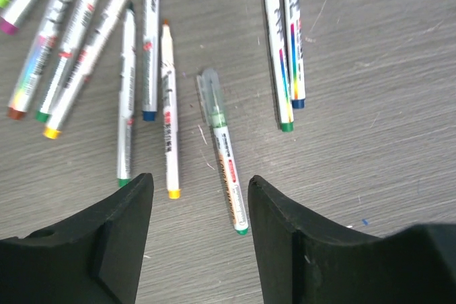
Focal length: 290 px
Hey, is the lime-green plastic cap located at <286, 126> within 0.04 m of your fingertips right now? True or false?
false
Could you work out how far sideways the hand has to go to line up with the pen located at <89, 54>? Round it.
0.08 m left
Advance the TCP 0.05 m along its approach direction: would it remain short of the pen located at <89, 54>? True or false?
true
